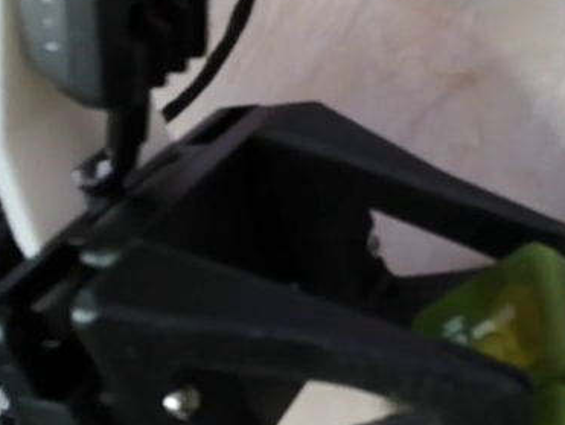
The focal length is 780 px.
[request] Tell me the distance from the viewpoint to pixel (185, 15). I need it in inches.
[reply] 5.9 inches
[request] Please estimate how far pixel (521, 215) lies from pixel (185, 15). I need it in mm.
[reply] 80 millimetres
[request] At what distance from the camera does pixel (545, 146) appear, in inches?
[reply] 7.4 inches
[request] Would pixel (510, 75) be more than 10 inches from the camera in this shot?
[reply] no
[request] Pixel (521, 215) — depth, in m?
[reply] 0.158 metres
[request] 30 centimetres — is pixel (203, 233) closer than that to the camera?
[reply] yes
